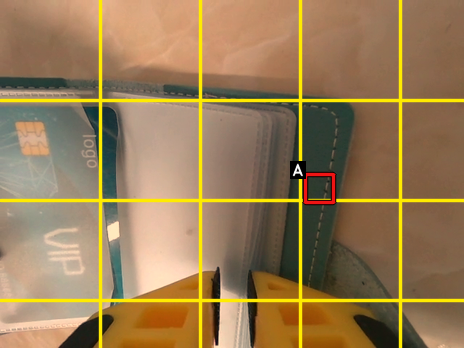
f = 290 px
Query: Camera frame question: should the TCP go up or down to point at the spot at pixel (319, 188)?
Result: up
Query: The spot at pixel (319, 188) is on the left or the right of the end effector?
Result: right
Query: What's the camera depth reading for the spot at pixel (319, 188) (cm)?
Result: 7.9
